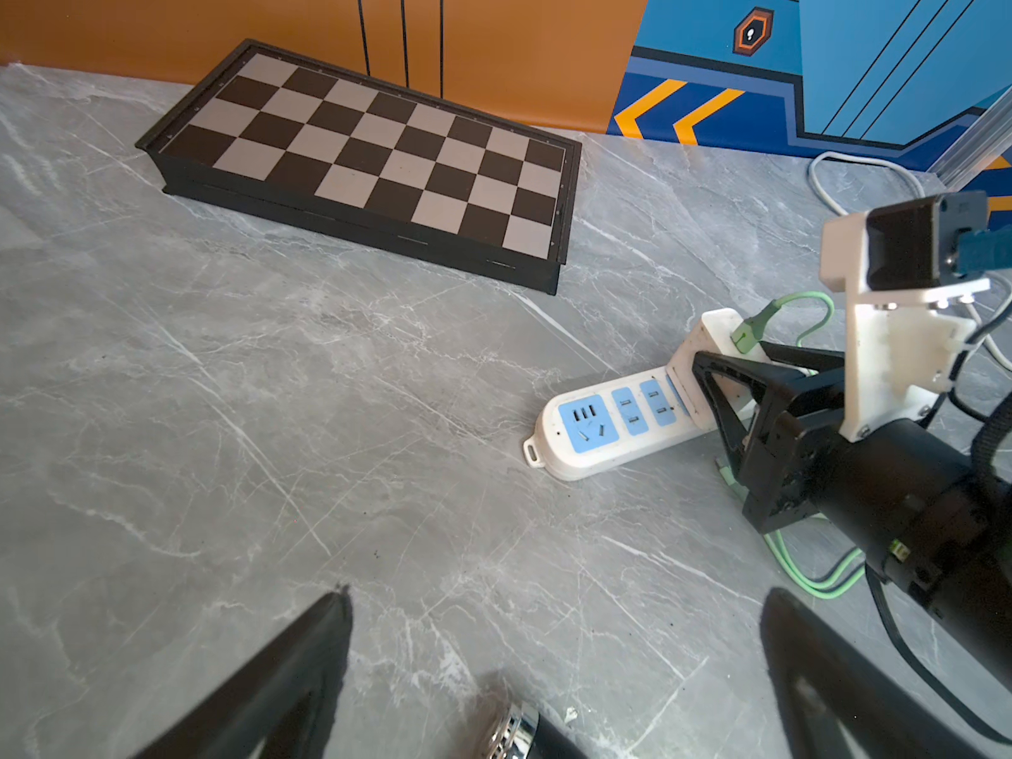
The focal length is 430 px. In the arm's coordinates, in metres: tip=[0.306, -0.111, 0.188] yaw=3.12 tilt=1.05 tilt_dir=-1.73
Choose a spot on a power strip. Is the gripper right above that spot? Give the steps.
Power strip: at (619, 420)
Spot straight below the gripper: (483, 642)
Offset right in the image ≈ 0.077 m
Offset up in the image ≈ 0.123 m
Image right, in the arm's axes = (cos(yaw), sin(yaw)) = (cos(3.12), sin(3.12)) = (-1.000, 0.022)
Image up, in the arm's axes = (-sin(yaw), cos(yaw)) = (-0.022, -1.000)
Move = offset right * image right + offset up * image up = 0.077 * (-1.000, 0.022) + 0.123 * (-0.022, -1.000) = (-0.080, -0.121) m
Target = tip + move = (0.306, -0.111) + (-0.080, -0.121) = (0.226, -0.232) m
Distance to move = sqrt((-0.080)^2 + (-0.121)^2) = 0.145 m
Lined up (within 0.02 m)? 0.145 >= 0.02, so no
